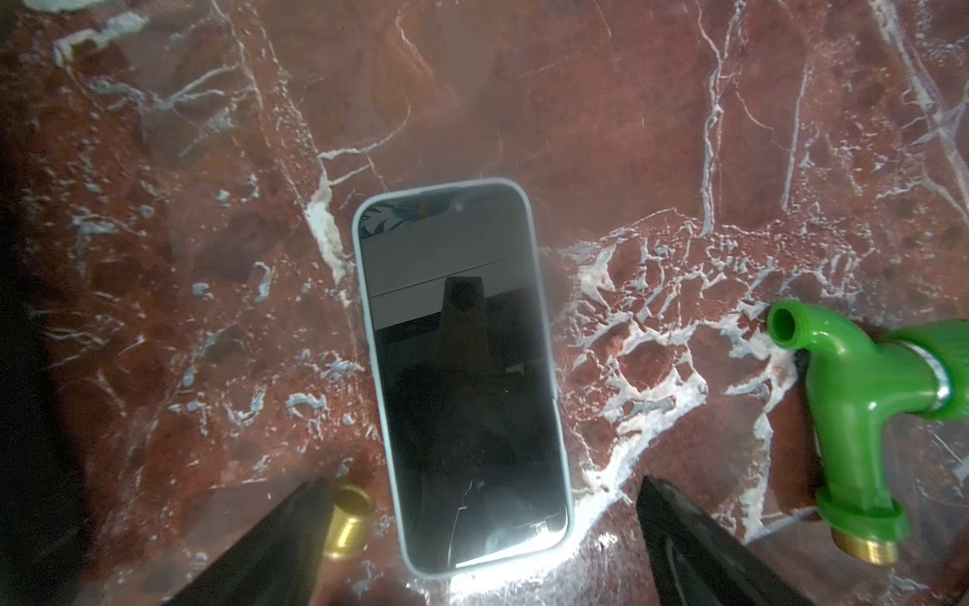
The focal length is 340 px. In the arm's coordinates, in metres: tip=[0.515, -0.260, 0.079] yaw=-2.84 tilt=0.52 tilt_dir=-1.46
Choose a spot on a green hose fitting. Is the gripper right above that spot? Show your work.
Green hose fitting: at (869, 394)
Spot straight below the gripper: (471, 433)
Gap right in the image ~ 0.164 m
Gap up in the image ~ 0.016 m
Image right, in the arm's axes = (cos(yaw), sin(yaw)) = (cos(-2.84), sin(-2.84)) = (-0.955, -0.297)
Image up, in the arm's axes = (-sin(yaw), cos(yaw)) = (0.297, -0.955)
Move = gap right * image right + gap up * image up = 0.164 * (-0.955, -0.297) + 0.016 * (0.297, -0.955) = (-0.152, -0.064) m
New position = tip + move = (0.515, -0.260) + (-0.152, -0.064) = (0.363, -0.324) m
Length of the move = sqrt((-0.152)**2 + (-0.064)**2) = 0.165 m
Lined up (within 0.02 m)? 0.165 >= 0.02, so no
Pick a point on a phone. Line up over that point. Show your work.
Phone: at (455, 316)
Spot straight below the gripper: (471, 433)
Gap right in the image ~ -0.008 m
Gap up in the image ~ 0.046 m
Image right, in the arm's axes = (cos(yaw), sin(yaw)) = (cos(-2.84), sin(-2.84)) = (-0.955, -0.297)
Image up, in the arm's axes = (-sin(yaw), cos(yaw)) = (0.297, -0.955)
Move = gap right * image right + gap up * image up = -0.008 * (-0.955, -0.297) + 0.046 * (0.297, -0.955) = (0.021, -0.042) m
New position = tip + move = (0.515, -0.260) + (0.021, -0.042) = (0.536, -0.302) m
Length of the move = sqrt(0.021**2 + (-0.042)**2) = 0.047 m
Lined up before the move (within 0.02 m)? 0.047 >= 0.02, so no
